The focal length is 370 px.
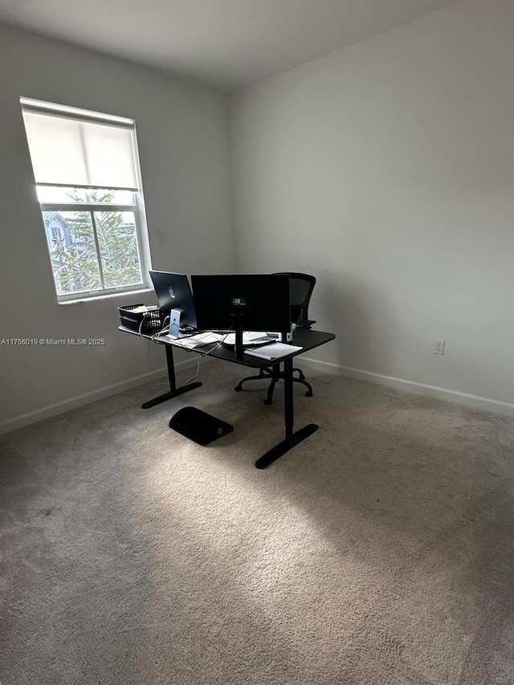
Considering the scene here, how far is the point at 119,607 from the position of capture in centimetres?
146

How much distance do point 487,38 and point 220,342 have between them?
8.45 feet

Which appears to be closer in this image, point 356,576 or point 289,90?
point 356,576

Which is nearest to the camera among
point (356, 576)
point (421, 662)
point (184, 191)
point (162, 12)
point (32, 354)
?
point (421, 662)

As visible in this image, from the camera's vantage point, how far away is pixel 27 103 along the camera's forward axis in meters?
2.64

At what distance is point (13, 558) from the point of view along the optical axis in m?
1.70

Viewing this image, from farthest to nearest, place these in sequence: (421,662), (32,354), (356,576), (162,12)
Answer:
(32,354)
(162,12)
(356,576)
(421,662)

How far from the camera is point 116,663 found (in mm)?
1268

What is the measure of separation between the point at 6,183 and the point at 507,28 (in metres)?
3.39

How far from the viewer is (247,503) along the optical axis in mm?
1979

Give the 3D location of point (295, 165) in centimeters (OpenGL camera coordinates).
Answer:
(36, 168, -352)

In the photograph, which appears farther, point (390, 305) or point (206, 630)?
point (390, 305)

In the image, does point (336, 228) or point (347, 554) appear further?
point (336, 228)

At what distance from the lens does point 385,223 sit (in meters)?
3.08

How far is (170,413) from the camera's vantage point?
3.01 meters

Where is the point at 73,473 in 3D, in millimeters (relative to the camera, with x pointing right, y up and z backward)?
(-1142, -815, -2311)

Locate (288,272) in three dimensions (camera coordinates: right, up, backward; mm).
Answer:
(318, 700, -3719)

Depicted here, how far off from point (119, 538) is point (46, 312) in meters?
1.90

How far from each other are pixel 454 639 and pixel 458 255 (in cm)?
237

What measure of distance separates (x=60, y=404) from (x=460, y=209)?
3458 mm

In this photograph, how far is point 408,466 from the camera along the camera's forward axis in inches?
87.7

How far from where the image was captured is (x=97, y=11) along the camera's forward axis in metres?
2.32

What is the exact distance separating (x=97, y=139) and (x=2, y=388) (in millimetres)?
2101
